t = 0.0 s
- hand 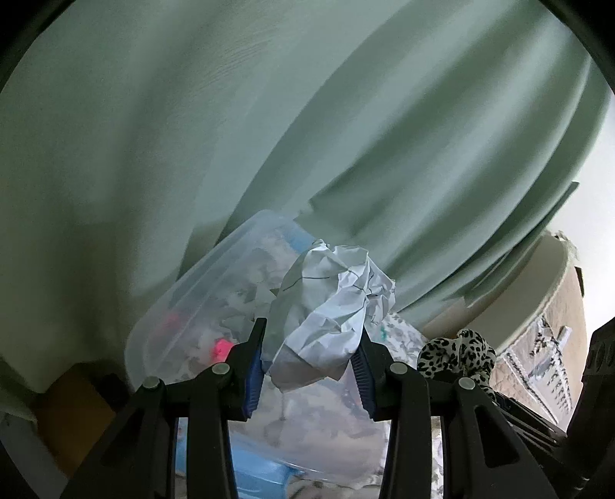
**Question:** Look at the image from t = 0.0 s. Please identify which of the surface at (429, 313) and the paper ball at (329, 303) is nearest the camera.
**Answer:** the paper ball at (329, 303)

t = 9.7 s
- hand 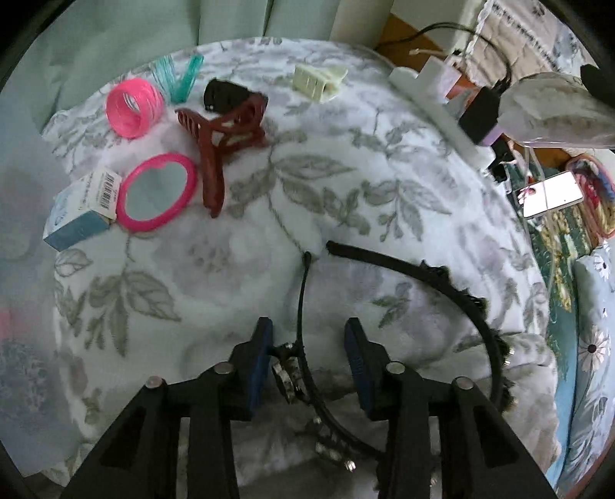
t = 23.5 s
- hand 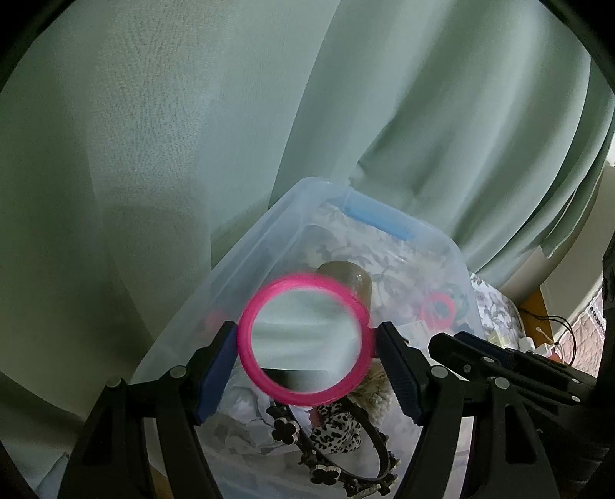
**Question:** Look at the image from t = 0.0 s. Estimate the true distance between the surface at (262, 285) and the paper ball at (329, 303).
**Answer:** 372 mm

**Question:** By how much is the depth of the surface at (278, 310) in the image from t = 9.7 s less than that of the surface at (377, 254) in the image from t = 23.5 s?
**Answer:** 174 mm

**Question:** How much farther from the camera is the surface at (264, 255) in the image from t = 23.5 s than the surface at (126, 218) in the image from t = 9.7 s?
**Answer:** 61 mm

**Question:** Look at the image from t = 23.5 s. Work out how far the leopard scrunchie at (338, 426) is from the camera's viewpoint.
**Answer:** 179 mm

